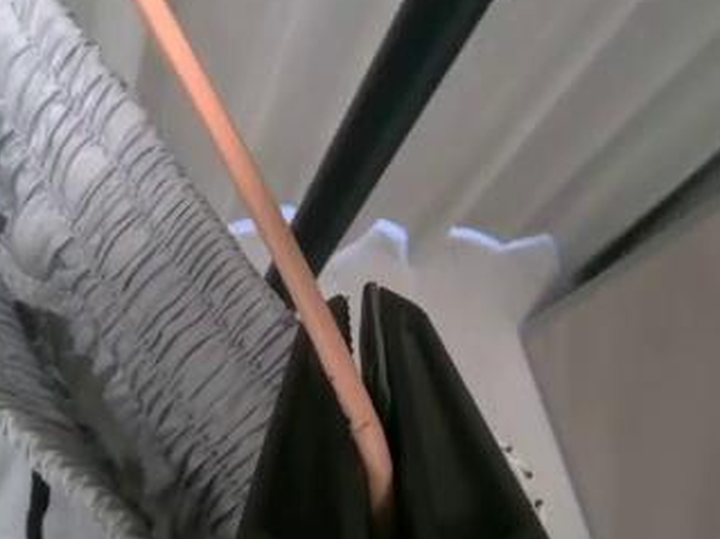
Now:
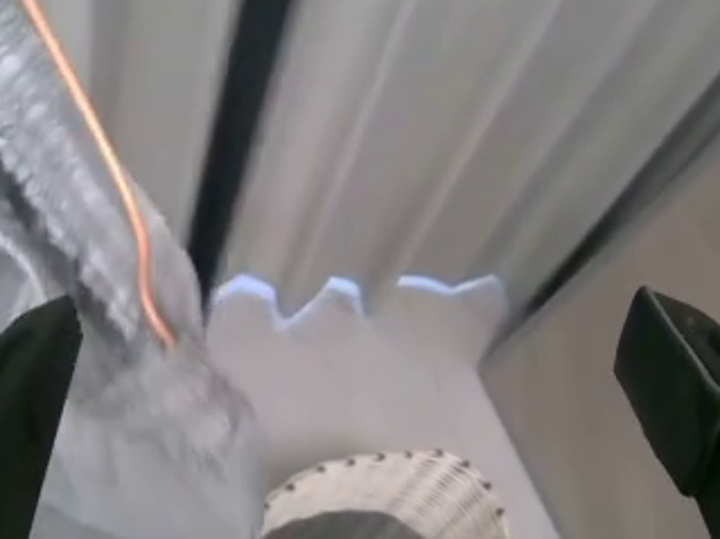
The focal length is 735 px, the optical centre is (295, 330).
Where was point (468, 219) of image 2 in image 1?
[532, 179]
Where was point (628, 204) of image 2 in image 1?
[706, 181]
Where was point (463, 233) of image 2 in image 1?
[524, 192]
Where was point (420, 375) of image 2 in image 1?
[459, 335]
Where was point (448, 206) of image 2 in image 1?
[513, 163]
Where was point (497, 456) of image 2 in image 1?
[527, 427]
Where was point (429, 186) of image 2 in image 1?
[498, 141]
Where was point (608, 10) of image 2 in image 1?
out of view
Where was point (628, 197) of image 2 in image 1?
[707, 174]
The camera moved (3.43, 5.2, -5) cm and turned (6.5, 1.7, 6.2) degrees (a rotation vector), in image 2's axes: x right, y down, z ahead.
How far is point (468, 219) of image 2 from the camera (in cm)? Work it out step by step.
Match in image 1: (532, 179)
Lens distortion: small
With the camera's turn undone = (532, 179) rotated by (-6.5, -1.7, -6.2) degrees = (491, 242)
Shift in x = 491 − 468 = 23 px
Pixels from centre = 491 − 295 = 196 px
Depth = (focal length × move right − pixels from centre × move ahead) ÷ shift = (735 × 3.43 − 196 × (-5)) ÷ 23 = (2521.05 − (-980)) ÷ 23 = 3501.05 ÷ 23 = 152.2 cm
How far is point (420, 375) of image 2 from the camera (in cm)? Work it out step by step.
Match in image 1: (459, 335)
Lens distortion: small
With the camera's turn undone = (459, 335) rotated by (-6.5, -1.7, -6.2) degrees = (441, 402)
Shift in y = 402 − 375 = 27 px
Pixels from centre = 402 − 330 = 72 px
Depth = (focal length × move down − pixels from centre × move ahead) ÷ shift = (735 × 5.2 − 72 × (-5)) ÷ 27 = (3822 − (-360)) ÷ 27 = 4182 ÷ 27 = 154.9 cm
